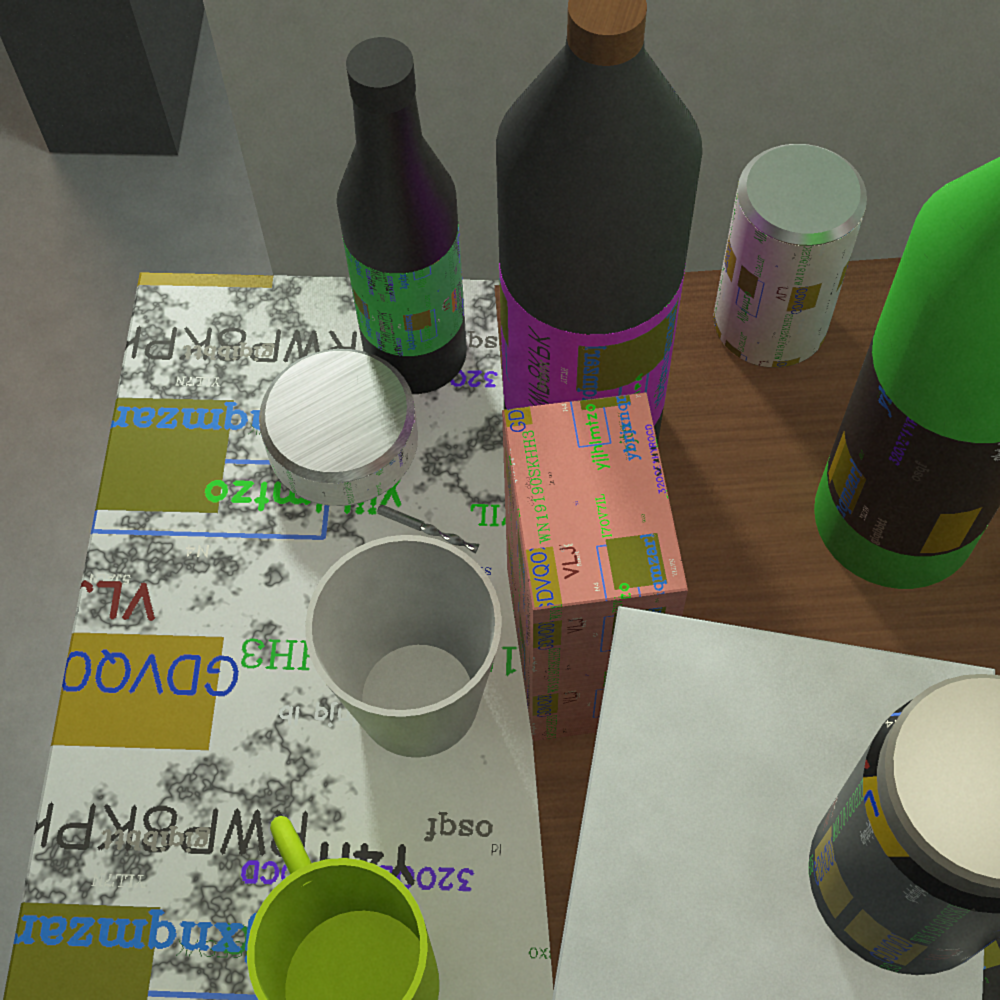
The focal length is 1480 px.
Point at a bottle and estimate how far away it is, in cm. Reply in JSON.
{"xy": [400, 225], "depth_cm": 71.8}
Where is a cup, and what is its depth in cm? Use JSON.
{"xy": [406, 640], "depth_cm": 76.7}
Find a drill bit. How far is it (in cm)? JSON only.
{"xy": [424, 527], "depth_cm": 80.3}
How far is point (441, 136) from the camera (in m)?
1.19
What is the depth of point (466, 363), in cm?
85.7
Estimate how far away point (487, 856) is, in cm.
72.3
